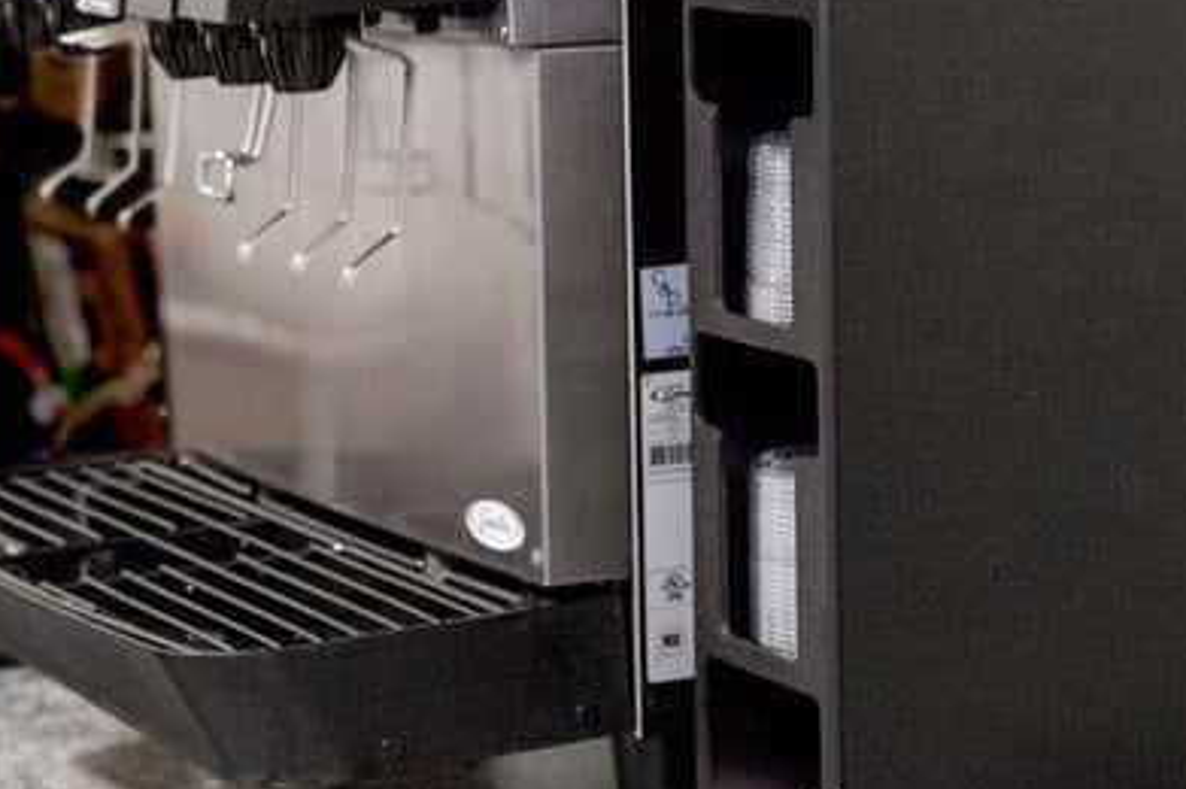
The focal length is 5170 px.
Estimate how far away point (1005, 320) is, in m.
1.86
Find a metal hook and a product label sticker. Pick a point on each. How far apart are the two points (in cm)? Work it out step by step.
Metal hook: pixel (398, 165), depth ~ 208.4 cm
Product label sticker: pixel (665, 523), depth ~ 197.7 cm
Gap in the image plane ~ 17.6 cm
Depth gap = 208.4 - 197.7 = 10.7 cm
Distance = sqrt(gap in the image plane**2 + depth gap**2) = sqrt(17.6**2 + 10.7**2) = 20.6 cm
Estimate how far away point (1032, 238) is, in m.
1.87
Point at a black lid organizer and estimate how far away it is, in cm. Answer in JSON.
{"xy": [1041, 119], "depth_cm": 186.7}
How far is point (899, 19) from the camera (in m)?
1.84
